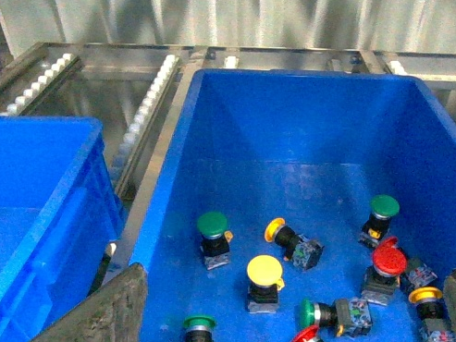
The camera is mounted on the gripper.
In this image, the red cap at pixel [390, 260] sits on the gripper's right.
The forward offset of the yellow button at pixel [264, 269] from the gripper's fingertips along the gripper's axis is 25 cm.
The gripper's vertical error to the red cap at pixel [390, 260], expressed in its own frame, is 21 cm down.
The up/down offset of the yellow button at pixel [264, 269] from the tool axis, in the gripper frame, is 22 cm down.
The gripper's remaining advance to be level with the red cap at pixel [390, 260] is 26 cm.
